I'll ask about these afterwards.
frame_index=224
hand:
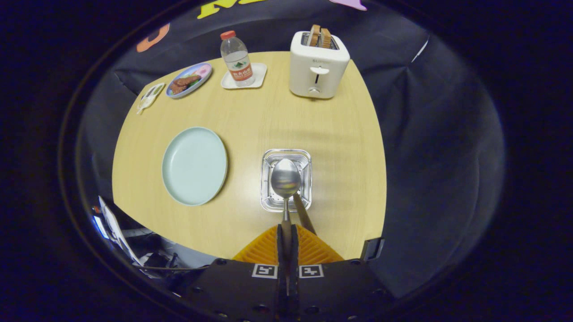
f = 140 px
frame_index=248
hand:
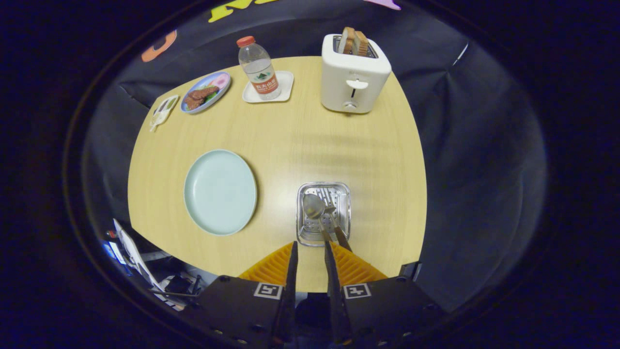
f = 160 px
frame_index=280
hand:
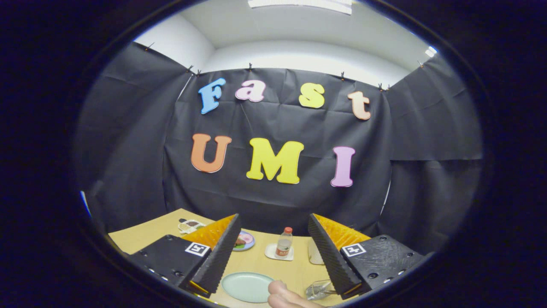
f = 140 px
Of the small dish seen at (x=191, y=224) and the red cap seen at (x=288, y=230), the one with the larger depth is the small dish.
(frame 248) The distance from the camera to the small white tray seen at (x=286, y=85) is 36.6 cm.
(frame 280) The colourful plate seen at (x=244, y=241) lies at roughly 57.1 cm from the camera.
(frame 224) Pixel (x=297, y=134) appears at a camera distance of 34.0 cm.
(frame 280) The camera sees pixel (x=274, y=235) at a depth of 69.4 cm.
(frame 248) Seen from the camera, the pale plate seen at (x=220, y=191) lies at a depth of 31.2 cm.
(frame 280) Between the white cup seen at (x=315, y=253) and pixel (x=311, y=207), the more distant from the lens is pixel (x=311, y=207).
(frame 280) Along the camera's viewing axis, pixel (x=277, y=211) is 81.3 cm out.
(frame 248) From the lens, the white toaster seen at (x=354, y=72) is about 19.9 cm away.
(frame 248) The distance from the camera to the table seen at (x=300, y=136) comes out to 34.4 cm.
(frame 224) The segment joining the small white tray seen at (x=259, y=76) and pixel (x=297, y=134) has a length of 26.9 cm.
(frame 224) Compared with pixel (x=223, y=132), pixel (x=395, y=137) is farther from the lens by 22.9 cm.
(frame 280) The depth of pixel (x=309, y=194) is 81.3 cm.
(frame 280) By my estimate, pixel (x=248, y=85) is 99.9 cm from the camera.
